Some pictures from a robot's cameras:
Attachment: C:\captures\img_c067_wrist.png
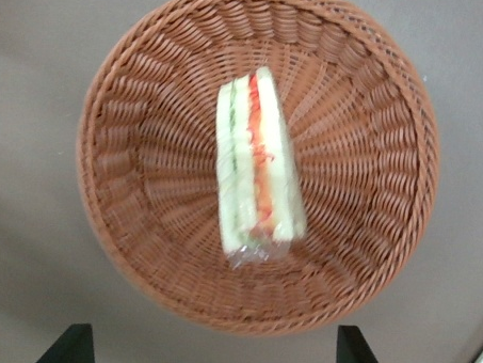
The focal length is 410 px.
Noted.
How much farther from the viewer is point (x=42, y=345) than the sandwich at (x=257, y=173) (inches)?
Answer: 7.1 inches
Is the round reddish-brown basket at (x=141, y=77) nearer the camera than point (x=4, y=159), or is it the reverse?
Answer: the round reddish-brown basket at (x=141, y=77)
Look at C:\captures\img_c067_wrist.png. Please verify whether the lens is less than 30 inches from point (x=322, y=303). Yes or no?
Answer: yes
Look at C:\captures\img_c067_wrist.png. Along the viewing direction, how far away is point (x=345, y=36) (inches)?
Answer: 12.2 inches
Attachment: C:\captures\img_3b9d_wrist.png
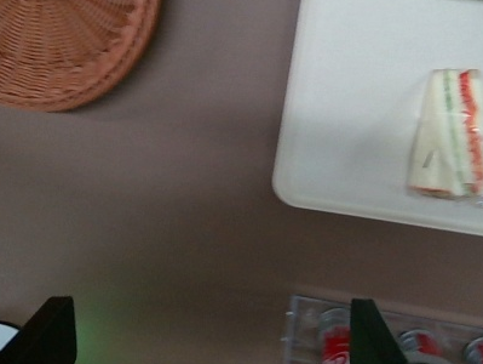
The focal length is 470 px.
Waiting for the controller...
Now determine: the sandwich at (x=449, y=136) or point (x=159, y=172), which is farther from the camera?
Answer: point (x=159, y=172)
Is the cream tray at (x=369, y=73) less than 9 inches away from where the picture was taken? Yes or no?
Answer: no
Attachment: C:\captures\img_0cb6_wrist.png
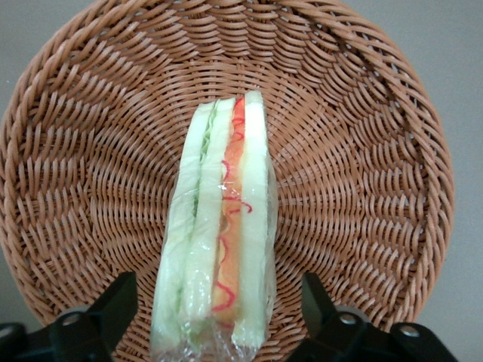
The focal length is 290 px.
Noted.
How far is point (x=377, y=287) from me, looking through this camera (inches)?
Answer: 8.1 inches
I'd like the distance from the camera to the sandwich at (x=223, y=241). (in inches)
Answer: 5.2 inches
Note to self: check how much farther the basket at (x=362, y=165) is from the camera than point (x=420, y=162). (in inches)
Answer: 1.6 inches
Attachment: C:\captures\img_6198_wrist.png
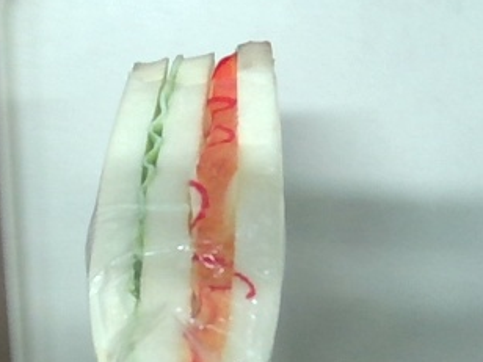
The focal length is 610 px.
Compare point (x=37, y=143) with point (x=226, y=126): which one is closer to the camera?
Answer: point (x=226, y=126)
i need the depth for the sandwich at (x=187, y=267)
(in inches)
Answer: 5.9 inches
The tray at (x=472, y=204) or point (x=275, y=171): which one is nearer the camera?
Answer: point (x=275, y=171)
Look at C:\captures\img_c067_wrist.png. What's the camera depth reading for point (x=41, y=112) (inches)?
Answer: 15.7 inches
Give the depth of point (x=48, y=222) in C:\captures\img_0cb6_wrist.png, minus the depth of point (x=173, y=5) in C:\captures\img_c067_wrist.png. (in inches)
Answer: -3.9 inches
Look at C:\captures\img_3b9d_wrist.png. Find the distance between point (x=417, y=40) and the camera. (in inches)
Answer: 19.4 inches
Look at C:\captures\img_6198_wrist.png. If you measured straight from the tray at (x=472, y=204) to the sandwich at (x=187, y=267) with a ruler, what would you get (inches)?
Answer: 8.7 inches
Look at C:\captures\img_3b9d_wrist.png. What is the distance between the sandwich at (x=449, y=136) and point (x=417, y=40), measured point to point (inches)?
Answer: 4.4 inches
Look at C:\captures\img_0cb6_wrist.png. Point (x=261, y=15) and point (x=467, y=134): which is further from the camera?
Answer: point (x=467, y=134)
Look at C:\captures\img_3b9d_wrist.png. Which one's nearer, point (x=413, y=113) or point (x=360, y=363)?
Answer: point (x=360, y=363)
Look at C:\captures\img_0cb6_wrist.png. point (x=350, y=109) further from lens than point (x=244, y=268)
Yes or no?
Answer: yes
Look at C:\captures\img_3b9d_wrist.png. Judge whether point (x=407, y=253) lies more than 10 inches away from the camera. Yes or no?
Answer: yes
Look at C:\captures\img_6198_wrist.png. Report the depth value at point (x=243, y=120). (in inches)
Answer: 7.2 inches
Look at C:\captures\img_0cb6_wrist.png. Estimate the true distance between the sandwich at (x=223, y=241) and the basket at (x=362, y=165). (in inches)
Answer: 5.4 inches
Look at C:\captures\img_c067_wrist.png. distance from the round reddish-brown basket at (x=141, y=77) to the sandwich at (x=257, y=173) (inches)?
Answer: 5.6 inches
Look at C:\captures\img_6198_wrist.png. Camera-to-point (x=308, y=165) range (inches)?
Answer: 12.7 inches
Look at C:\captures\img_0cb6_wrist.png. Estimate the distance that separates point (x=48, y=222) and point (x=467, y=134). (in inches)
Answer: 12.8 inches
